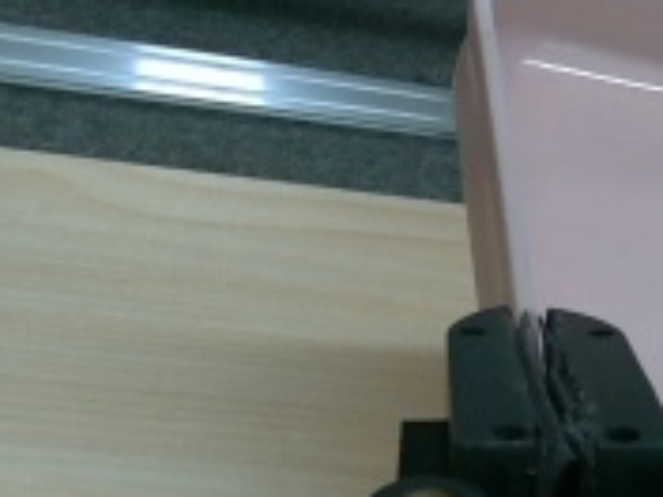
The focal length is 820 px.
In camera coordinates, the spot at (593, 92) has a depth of 0.19 m.
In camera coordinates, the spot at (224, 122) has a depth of 1.12 m.
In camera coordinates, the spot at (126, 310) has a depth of 0.24 m.
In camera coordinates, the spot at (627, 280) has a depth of 0.17 m.
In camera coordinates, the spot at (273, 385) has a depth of 0.24 m.
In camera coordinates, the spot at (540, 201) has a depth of 0.18 m.
